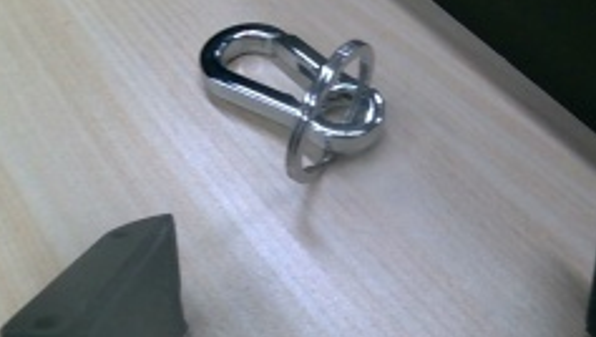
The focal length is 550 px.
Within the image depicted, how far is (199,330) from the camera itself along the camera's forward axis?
10.1cm

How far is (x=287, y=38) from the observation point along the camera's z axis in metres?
0.139

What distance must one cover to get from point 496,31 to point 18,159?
0.115 metres

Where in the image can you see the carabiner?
(292, 86)

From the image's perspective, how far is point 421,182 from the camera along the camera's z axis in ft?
0.382

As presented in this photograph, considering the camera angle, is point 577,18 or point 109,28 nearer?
point 577,18

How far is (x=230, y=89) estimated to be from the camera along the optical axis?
0.130m

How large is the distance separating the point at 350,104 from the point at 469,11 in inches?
1.61

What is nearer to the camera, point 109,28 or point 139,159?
point 139,159

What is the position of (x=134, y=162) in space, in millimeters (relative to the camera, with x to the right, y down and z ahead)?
(-36, -1, 124)

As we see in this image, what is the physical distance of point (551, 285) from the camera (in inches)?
3.99

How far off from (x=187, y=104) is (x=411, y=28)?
6.0 centimetres

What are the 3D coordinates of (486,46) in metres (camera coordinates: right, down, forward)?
(0.048, -0.031, 0.138)

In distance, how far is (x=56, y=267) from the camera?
0.111 metres

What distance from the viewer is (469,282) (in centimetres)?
10.3

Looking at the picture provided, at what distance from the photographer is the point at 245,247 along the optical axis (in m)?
0.111

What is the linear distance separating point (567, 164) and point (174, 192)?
86mm

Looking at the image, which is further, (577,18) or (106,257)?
(577,18)
